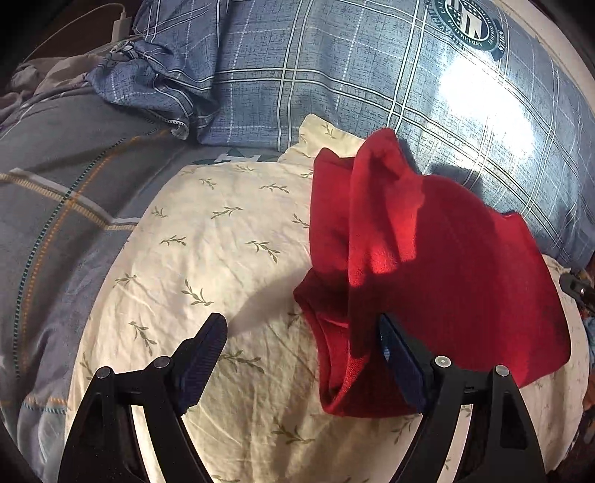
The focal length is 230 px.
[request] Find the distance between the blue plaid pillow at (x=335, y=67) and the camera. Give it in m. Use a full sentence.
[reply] Relative to the camera, the blue plaid pillow at (x=335, y=67) sits at a depth of 0.213 metres.
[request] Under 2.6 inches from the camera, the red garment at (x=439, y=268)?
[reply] no
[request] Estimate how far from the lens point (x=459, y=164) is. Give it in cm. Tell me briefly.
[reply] The camera is separated from point (x=459, y=164) by 25.4 centimetres.
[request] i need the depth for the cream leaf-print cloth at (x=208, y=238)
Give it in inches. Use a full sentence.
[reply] Measured from the camera, the cream leaf-print cloth at (x=208, y=238) is 6.3 inches away.
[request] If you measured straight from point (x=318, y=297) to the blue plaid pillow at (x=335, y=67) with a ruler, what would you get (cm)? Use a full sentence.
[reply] A straight line from point (x=318, y=297) to the blue plaid pillow at (x=335, y=67) would be 27.0 centimetres long.
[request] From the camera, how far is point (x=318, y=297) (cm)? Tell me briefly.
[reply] Point (x=318, y=297) lies at roughly 13.5 centimetres from the camera.
